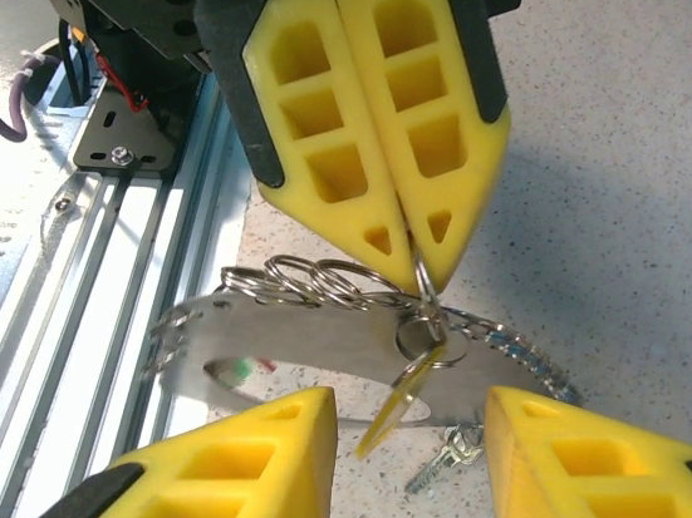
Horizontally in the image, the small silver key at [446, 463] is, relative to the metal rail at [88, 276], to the right.
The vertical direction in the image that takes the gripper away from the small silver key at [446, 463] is up.
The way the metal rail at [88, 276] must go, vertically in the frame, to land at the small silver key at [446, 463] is down.
